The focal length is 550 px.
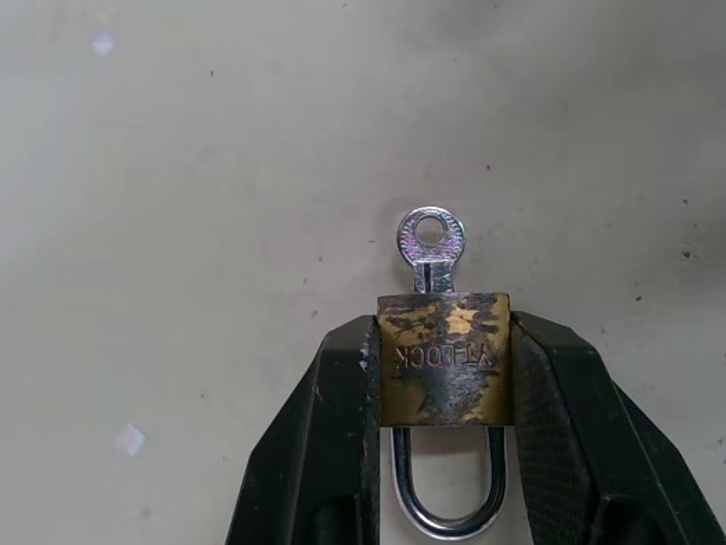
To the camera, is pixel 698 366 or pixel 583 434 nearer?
pixel 583 434

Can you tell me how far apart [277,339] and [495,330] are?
44mm

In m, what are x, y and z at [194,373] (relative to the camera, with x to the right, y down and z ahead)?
(-0.034, 0.021, 0.112)

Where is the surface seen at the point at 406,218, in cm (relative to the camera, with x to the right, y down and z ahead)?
(0.8, -1.0, 10.3)

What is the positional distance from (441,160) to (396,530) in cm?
7.2

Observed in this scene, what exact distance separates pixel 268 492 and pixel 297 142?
78mm

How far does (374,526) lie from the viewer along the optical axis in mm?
65

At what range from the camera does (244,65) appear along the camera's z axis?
0.126 meters

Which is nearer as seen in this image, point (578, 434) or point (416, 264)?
point (578, 434)

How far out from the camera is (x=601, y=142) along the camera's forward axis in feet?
0.346

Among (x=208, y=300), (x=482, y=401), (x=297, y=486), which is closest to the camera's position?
(x=297, y=486)

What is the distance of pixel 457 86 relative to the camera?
0.376ft

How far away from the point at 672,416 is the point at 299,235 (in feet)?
0.257

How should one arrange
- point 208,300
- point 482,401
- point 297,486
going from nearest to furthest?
point 297,486
point 482,401
point 208,300

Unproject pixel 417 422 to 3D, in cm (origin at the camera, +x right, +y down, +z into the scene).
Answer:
(0.9, 2.5, 9.1)

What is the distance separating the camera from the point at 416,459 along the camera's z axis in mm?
97

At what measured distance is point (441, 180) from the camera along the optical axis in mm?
111

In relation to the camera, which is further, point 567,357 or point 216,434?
point 216,434

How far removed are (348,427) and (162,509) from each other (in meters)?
0.061

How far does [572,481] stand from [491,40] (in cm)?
9.0

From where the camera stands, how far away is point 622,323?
97 mm

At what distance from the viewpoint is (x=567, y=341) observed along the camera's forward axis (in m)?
0.079

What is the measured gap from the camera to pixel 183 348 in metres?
0.114
